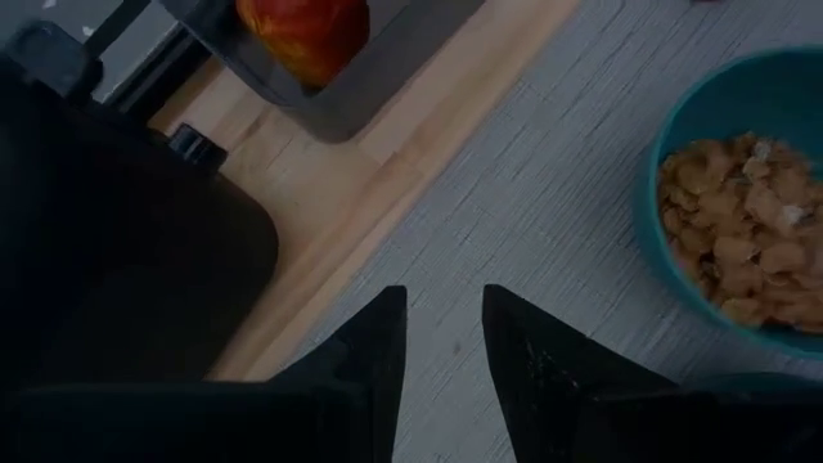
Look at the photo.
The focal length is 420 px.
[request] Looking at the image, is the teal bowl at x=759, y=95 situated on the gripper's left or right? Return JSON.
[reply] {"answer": "right"}
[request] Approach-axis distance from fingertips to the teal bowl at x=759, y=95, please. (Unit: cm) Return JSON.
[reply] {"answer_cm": 13.7}
